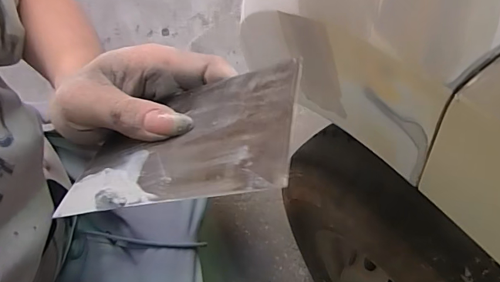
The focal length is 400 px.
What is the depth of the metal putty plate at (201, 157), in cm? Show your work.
Edges: (55, 210), (288, 176)
Real size ≈ 12.3 cm
Size in the image = √((288 − 55)² + (210 − 176)²) = 235 px
Depth = focal length × real size / size in the image = 400 × 12.3 / 235 = 20.9 cm
